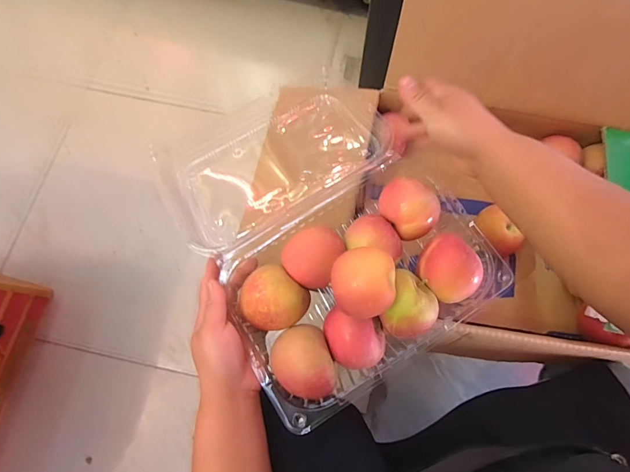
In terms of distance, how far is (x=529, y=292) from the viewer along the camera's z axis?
0.485m

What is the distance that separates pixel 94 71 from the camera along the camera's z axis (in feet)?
2.837

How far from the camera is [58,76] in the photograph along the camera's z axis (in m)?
0.851

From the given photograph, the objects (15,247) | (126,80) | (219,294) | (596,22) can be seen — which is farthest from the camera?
(126,80)

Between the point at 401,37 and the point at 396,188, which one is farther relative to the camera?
the point at 401,37

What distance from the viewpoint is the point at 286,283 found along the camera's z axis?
0.360 m

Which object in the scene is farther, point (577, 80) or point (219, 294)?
point (577, 80)

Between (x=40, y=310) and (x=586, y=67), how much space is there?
3.284ft

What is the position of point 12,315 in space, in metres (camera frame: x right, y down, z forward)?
(-0.542, 0.145, 0.667)

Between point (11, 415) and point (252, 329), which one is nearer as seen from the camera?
point (252, 329)

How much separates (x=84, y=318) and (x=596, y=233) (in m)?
0.852

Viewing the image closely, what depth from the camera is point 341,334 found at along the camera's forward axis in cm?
35.0

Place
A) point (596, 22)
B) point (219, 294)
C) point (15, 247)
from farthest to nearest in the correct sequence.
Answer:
point (15, 247), point (596, 22), point (219, 294)

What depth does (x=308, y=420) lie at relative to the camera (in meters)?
0.341

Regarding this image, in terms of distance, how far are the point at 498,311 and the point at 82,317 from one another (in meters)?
0.772

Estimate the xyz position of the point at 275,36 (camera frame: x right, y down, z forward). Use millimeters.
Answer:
(-103, -526, 948)

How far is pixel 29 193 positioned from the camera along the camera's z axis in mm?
797

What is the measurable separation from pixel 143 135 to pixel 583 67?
0.827m

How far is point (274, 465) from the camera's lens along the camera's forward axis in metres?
0.351

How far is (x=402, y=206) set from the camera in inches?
14.34

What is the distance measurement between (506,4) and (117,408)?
0.908 m

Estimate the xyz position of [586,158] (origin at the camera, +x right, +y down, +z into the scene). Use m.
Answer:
(0.395, -0.111, 0.503)

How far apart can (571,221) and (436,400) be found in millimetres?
560
